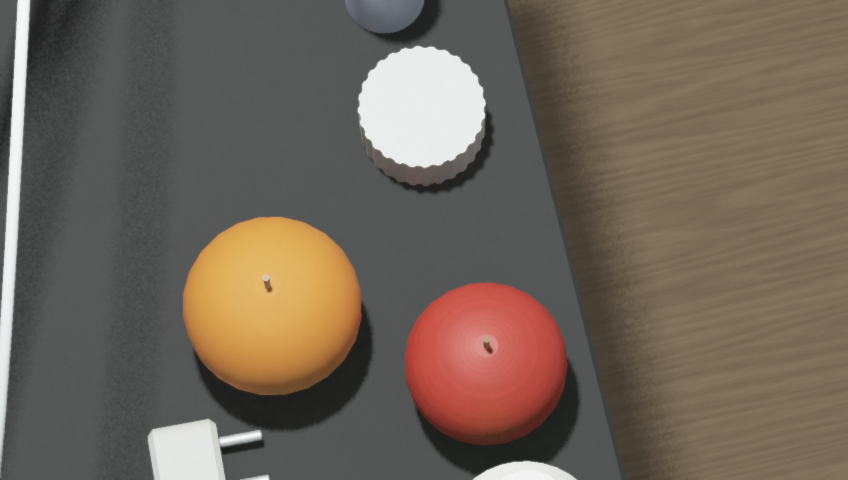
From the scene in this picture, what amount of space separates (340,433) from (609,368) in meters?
0.752

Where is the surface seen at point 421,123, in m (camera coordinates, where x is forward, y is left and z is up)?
(1.357, 0.001, 0.048)

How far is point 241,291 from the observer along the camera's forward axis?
1.298 m

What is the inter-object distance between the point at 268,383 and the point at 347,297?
0.153ft

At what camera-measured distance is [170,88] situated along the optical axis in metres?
1.391

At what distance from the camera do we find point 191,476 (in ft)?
4.367

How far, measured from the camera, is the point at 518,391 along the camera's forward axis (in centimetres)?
129.7

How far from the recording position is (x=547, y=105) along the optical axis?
213.4cm

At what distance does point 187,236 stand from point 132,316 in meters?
0.041

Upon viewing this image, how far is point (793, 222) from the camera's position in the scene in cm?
211.0

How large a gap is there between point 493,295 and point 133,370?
0.159 m

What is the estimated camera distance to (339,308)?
4.288 feet

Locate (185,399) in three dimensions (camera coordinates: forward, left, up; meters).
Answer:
(1.354, 0.099, -0.066)

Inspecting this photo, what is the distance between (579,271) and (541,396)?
80.2 cm

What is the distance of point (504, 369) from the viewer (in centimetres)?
129.5

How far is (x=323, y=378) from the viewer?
1325 millimetres

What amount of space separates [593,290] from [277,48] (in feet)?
2.408

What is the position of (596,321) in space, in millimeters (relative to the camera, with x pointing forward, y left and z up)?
(2094, -110, -52)
